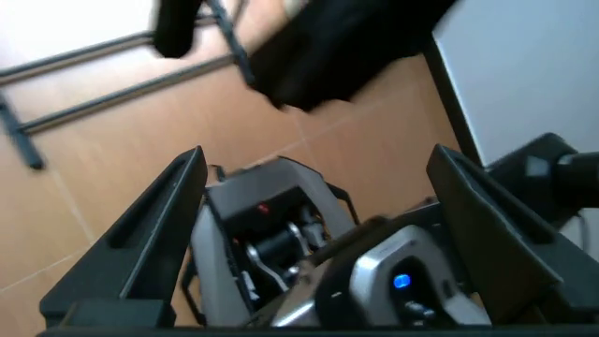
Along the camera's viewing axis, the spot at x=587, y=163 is 1.4ft out.
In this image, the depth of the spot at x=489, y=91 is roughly 4.6ft.
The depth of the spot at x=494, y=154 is 5.0ft.
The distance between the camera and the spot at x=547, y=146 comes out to 1.6ft.
